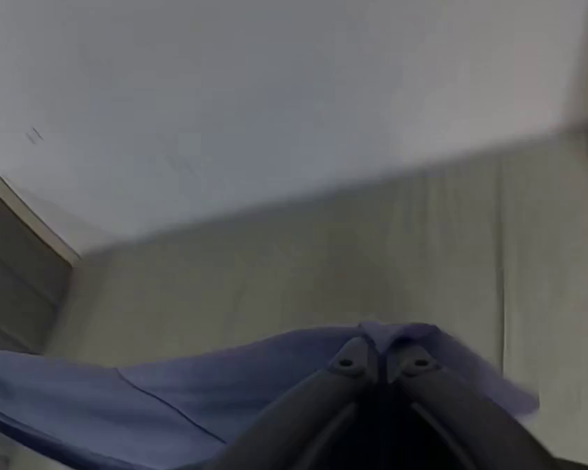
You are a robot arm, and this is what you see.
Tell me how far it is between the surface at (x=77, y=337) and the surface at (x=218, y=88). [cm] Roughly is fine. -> 71 cm
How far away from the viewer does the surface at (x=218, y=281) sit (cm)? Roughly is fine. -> 82 cm
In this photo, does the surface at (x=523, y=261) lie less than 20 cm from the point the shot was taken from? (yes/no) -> no
